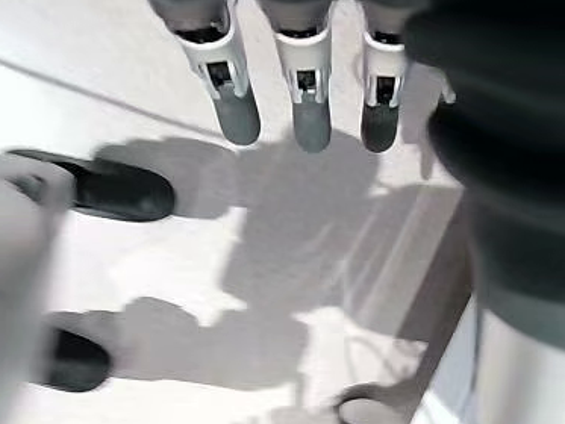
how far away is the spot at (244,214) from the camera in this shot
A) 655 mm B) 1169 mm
A
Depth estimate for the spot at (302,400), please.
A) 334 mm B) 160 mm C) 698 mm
C
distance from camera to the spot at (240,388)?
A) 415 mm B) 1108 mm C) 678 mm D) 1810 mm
C
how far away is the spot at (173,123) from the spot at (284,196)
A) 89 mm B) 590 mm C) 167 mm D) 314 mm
C
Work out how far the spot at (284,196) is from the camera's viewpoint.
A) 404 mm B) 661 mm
B
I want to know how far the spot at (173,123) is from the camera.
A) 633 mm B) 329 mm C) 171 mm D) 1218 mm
A
